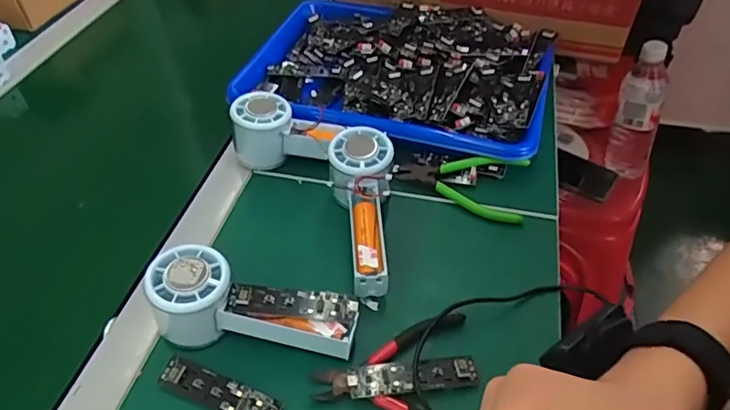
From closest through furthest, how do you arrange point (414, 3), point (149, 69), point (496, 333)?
1. point (496, 333)
2. point (414, 3)
3. point (149, 69)

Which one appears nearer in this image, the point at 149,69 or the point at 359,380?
the point at 359,380

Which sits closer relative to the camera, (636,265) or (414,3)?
(414,3)

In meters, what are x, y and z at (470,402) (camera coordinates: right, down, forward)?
(0.073, 0.136, 0.377)

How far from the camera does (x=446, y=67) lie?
0.608 metres

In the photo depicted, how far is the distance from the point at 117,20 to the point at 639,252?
4.412 ft

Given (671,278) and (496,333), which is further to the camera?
(671,278)

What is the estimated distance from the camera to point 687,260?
1.463m

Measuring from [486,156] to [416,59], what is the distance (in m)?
0.162

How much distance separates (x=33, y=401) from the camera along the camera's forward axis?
3.310 ft

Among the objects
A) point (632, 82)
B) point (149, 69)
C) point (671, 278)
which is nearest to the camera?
point (632, 82)

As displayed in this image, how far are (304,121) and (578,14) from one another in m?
0.376

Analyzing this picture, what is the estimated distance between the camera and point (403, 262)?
18.13 inches

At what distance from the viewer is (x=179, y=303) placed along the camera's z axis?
1.212 ft

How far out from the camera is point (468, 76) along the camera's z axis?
59.3 cm

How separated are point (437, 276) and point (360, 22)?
0.391 meters

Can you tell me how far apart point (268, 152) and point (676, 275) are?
1.346m

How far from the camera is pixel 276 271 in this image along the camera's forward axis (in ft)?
1.840

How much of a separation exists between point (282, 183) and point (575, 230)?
1.745ft

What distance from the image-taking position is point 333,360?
39.5cm

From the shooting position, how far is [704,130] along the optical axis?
1.662 meters

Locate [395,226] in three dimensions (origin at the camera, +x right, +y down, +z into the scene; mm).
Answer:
(28, 19, 493)

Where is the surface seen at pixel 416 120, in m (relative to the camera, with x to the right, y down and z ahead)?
(0.052, -0.084, 0.546)
